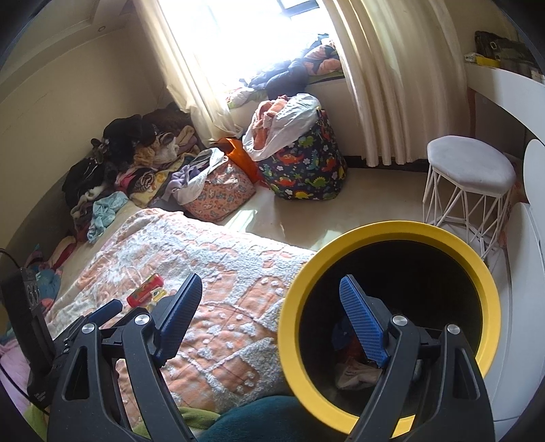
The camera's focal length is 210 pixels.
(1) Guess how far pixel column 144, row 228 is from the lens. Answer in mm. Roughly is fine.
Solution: 632
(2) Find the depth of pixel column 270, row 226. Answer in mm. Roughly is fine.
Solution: 1246
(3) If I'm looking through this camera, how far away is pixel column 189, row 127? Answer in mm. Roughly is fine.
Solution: 1648
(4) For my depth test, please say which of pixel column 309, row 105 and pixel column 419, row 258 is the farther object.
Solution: pixel column 309, row 105
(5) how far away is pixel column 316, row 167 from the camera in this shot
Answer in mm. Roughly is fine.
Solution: 1086
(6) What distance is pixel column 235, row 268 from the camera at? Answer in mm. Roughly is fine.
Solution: 350
